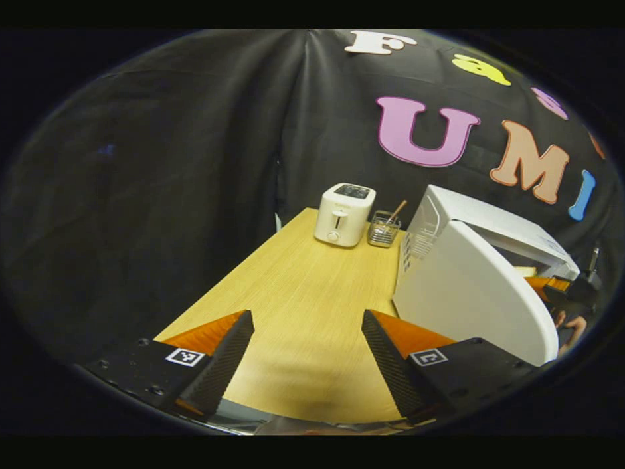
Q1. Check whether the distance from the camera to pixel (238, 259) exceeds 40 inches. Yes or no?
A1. No.

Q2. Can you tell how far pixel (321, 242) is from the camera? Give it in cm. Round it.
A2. Pixel (321, 242) sits about 56 centimeters away.

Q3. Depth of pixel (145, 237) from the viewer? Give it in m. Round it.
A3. About 0.37 meters from the camera.

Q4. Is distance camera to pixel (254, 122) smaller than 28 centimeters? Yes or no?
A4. No.

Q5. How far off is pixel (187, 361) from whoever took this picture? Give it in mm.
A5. Close to 62 millimeters.

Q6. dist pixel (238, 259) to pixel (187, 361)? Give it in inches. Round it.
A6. The distance is about 27 inches.

